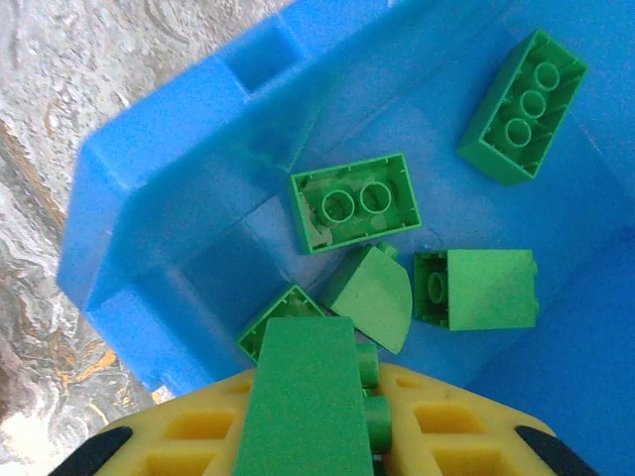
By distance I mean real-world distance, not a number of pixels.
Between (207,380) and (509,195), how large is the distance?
0.16m

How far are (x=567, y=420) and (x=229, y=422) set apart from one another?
4.75 inches

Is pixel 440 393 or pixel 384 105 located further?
pixel 384 105

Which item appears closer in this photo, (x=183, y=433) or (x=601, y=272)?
(x=183, y=433)

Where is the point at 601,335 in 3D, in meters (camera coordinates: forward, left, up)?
(0.151, -0.111, -0.038)

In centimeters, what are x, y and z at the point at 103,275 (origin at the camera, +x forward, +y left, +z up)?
(8.7, 4.8, -0.8)

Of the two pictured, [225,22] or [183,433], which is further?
[225,22]

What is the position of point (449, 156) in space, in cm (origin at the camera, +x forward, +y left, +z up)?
(18.8, -6.4, 4.0)

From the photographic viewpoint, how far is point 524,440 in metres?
0.06

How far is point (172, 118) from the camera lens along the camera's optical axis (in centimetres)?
6.0

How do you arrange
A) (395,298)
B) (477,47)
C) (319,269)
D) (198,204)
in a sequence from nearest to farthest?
(198,204) → (395,298) → (319,269) → (477,47)

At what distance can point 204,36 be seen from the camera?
6.84 inches

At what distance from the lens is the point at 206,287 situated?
163 millimetres

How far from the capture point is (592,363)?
0.14 m

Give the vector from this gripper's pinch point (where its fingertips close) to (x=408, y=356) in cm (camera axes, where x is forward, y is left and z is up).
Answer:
(8.4, -4.0, -1.9)

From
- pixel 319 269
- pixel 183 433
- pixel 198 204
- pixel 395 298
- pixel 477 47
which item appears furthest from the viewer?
pixel 477 47

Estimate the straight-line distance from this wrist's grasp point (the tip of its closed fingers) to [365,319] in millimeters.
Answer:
52

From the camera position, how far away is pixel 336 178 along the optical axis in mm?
159

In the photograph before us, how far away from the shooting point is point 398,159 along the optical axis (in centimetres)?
15.9

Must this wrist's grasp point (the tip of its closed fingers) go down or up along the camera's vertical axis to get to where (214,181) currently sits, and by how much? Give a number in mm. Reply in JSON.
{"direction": "up", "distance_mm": 48}

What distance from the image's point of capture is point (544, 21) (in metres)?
0.18

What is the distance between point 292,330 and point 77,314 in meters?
0.12

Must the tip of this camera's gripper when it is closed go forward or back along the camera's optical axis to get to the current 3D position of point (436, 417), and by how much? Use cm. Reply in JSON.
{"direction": "back", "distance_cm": 2.2}

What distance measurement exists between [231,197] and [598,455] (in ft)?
0.44

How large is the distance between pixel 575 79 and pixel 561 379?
0.13 m

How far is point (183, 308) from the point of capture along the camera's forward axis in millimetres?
140

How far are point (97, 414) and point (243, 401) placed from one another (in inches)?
4.68
